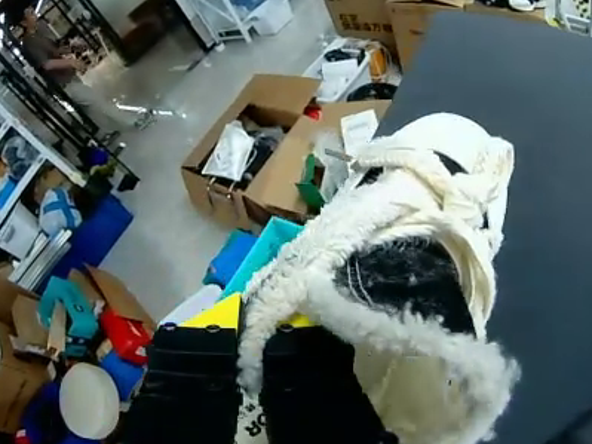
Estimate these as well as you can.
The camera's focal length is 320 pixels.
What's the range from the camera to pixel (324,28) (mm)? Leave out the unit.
2291

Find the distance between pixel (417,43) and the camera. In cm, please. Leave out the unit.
137.5

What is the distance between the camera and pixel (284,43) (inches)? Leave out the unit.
93.7

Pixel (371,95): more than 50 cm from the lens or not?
yes

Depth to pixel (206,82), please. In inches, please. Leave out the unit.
98.9

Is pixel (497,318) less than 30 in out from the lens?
yes

